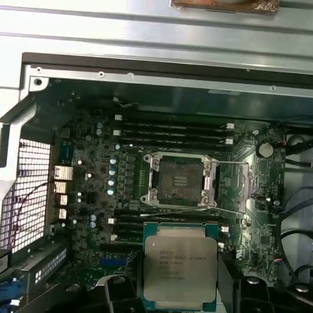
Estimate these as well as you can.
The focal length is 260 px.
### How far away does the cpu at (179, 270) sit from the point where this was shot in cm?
15.0 cm.

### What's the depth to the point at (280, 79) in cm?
20.3 cm.

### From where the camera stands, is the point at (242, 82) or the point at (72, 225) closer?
The point at (242, 82).

